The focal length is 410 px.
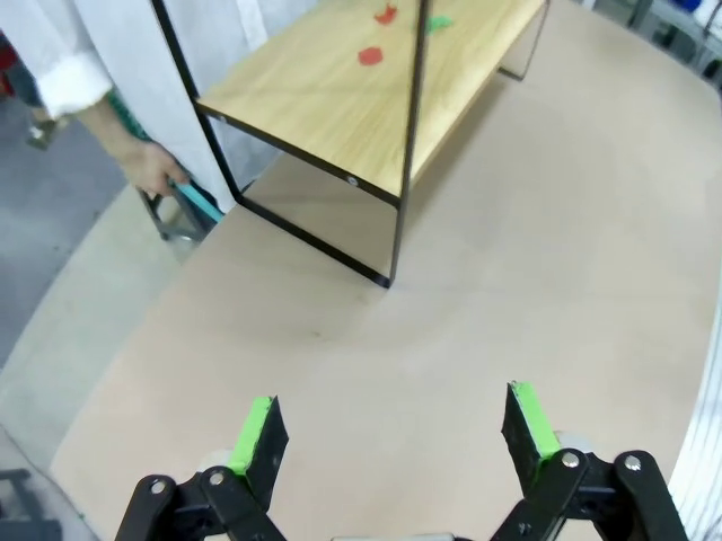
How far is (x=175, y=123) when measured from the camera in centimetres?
49.7

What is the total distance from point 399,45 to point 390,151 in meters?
0.133

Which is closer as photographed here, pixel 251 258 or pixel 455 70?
pixel 455 70

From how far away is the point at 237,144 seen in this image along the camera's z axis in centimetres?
57.3

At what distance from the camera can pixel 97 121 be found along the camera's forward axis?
17.98 inches

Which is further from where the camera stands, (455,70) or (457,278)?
(457,278)

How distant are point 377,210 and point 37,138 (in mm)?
2292

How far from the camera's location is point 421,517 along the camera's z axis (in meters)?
0.327

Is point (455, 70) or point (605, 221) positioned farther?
point (605, 221)

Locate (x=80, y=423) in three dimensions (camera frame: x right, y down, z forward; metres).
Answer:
(-0.312, 0.159, 0.352)

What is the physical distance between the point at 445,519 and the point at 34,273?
1861 mm

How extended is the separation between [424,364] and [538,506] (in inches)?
12.36

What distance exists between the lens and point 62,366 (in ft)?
4.038

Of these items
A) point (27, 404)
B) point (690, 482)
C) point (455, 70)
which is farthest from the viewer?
point (27, 404)

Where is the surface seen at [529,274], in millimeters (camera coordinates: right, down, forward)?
(177, -4, 421)

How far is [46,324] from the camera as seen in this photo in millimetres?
1294

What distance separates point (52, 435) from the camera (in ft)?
3.707

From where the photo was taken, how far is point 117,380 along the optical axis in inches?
14.74

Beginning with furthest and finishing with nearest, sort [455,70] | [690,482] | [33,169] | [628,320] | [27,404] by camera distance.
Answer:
[33,169], [27,404], [690,482], [628,320], [455,70]

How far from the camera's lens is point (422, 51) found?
0.520 feet

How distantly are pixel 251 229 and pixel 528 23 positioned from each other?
0.389 m

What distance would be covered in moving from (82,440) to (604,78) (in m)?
0.913

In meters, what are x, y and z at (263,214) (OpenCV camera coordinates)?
(-0.114, -0.071, 0.447)
